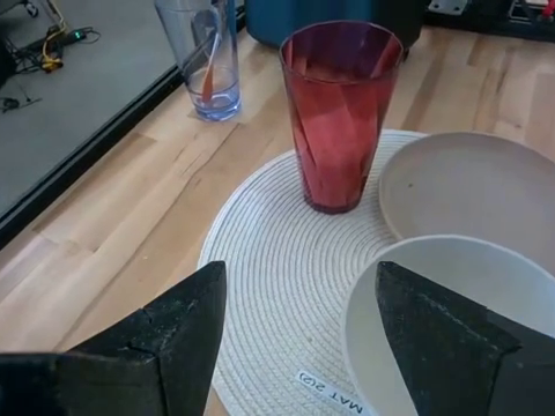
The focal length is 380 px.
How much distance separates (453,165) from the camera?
409 mm

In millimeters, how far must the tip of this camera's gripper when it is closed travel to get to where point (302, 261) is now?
243

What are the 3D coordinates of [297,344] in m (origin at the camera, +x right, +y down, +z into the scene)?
(0.016, 0.111, 0.302)

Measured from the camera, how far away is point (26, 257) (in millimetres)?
380

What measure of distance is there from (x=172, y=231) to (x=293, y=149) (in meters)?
0.169

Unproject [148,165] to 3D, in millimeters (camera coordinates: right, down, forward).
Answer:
(-157, -51, 452)

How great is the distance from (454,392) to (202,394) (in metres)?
0.053

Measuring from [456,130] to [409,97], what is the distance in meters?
0.081

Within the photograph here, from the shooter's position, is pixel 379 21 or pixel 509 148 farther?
pixel 379 21

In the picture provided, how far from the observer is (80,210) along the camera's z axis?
0.415m

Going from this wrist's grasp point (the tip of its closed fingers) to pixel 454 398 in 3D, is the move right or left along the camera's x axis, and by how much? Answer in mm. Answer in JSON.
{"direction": "right", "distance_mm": 26}

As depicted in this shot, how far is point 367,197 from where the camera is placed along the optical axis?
392 mm

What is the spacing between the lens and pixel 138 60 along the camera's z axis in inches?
97.07

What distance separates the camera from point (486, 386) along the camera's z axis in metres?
0.062

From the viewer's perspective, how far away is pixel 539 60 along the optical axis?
0.523m

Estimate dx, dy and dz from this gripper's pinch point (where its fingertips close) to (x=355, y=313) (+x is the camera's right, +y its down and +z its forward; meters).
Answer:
(0.044, 0.050, 0.140)

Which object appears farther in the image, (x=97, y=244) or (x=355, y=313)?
(x=97, y=244)

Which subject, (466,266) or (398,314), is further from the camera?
(466,266)

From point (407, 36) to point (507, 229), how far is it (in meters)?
0.302

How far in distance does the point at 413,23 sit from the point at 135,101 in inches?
15.37

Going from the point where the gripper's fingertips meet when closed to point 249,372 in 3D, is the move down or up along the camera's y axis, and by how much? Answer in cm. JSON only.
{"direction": "down", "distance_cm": 10.9}

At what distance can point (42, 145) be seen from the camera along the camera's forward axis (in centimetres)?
197.7

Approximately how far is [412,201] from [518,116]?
19.8cm

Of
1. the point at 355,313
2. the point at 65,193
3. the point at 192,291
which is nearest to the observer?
the point at 192,291

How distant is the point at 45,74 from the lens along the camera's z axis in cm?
244.6

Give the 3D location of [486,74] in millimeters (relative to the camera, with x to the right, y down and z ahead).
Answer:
(283, -181, 512)

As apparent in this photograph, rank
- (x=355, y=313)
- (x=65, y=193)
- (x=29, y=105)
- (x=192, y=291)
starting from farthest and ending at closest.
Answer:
(x=29, y=105) → (x=65, y=193) → (x=355, y=313) → (x=192, y=291)
